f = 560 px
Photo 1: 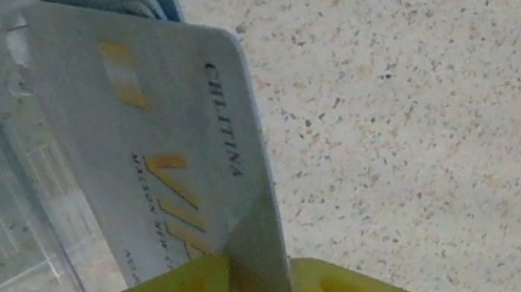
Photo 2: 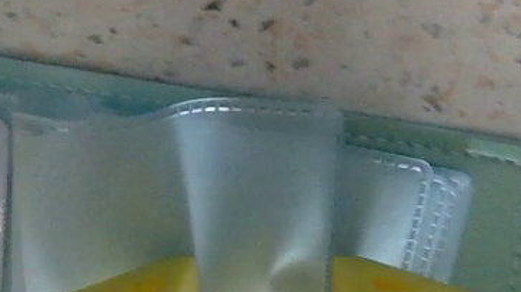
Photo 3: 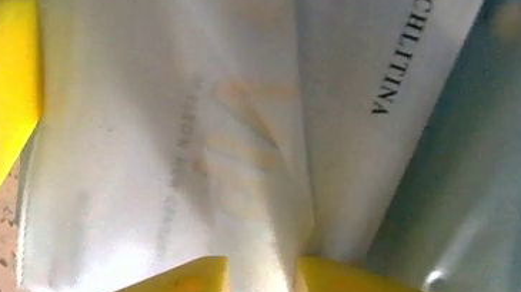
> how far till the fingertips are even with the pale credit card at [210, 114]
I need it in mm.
8 mm
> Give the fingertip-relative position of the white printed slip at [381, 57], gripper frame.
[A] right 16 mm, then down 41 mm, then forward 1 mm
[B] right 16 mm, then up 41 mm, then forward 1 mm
B
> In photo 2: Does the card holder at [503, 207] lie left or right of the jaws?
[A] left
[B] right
B
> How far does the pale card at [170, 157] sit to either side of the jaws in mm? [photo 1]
left 16 mm
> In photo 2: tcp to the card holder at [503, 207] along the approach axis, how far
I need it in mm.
8 mm
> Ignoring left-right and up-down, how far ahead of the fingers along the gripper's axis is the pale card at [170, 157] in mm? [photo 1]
11 mm
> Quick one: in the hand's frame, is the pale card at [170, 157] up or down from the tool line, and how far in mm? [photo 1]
up 18 mm
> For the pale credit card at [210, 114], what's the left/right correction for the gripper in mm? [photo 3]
left 8 mm
